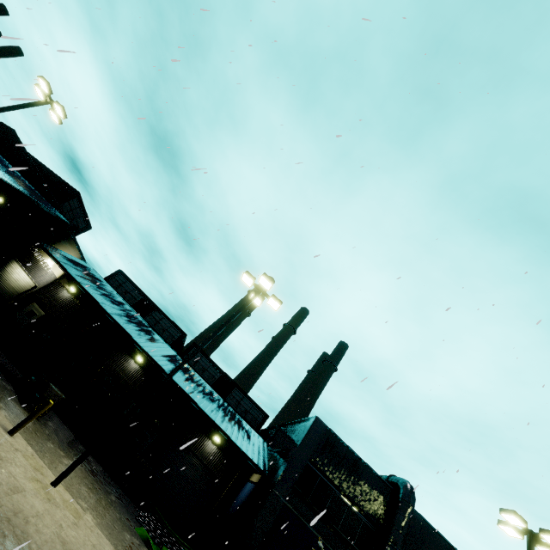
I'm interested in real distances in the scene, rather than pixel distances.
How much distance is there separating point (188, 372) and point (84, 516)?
15.1 metres

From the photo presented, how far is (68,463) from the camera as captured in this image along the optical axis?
443 inches

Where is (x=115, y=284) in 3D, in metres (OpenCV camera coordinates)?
(-17.49, 1.08, 30.17)

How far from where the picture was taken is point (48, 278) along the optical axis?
24812 millimetres

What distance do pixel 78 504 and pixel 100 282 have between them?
20095mm

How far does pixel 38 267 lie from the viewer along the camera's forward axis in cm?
2311

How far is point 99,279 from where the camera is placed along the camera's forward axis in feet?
84.0

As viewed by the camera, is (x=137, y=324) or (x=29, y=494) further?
(x=137, y=324)

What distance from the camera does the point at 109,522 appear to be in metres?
10.0

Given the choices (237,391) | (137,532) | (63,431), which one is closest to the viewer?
(137,532)

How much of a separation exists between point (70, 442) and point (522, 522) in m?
20.9

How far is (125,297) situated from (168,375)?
2289 cm

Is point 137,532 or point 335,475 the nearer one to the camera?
point 137,532

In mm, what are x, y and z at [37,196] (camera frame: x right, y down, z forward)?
(-18159, -6009, 21016)

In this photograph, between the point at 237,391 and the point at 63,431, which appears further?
the point at 237,391

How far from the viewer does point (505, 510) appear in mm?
11812

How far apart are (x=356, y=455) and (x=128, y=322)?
62.9 feet

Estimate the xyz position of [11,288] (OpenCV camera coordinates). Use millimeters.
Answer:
(-21745, 1100, 22703)

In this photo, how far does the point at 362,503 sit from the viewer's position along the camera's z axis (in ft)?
56.6

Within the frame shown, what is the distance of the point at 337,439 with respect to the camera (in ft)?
61.6

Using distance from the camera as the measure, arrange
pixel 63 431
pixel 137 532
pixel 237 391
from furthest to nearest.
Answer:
1. pixel 237 391
2. pixel 63 431
3. pixel 137 532

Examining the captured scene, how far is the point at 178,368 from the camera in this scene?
10656mm

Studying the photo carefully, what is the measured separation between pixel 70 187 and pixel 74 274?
364 inches
